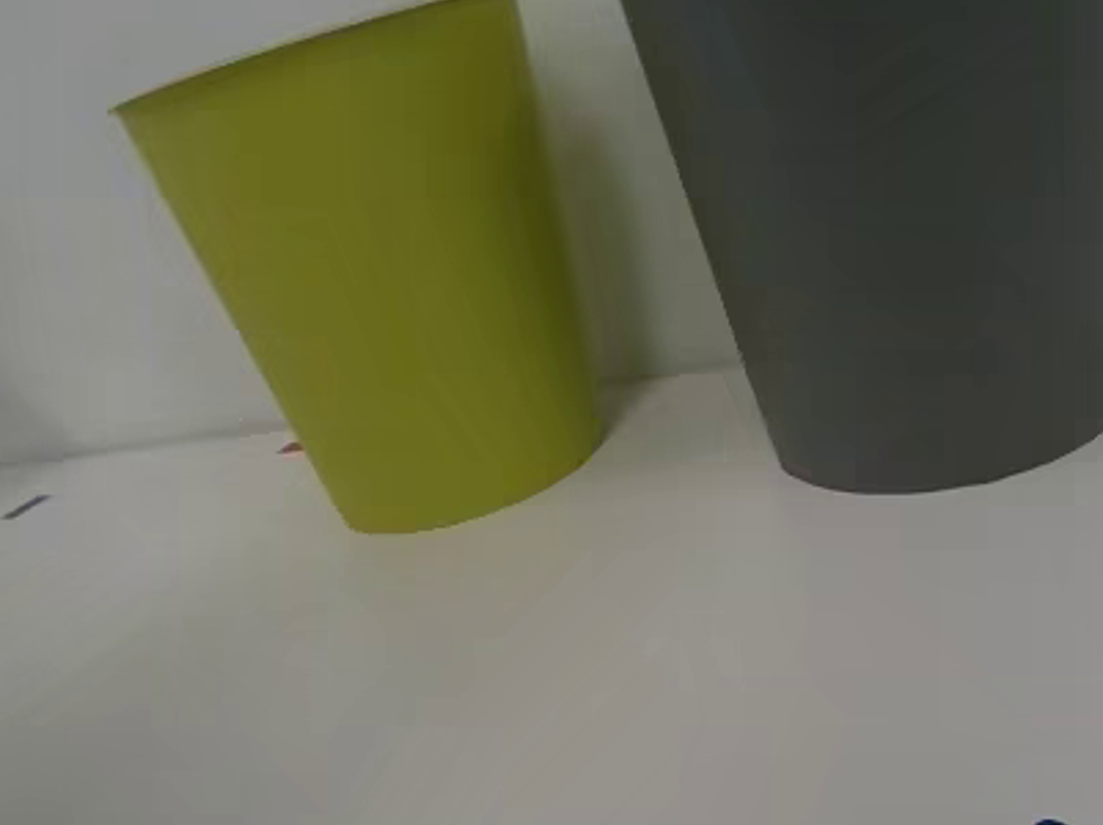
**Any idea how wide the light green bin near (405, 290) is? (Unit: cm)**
It measures about 16.9 cm.

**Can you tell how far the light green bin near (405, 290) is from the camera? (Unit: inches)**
The camera is 19.2 in from the light green bin near (405, 290).

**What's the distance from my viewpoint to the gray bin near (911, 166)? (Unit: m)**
0.374 m or so.

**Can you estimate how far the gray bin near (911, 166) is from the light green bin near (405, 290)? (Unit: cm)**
They're about 23.0 cm apart.

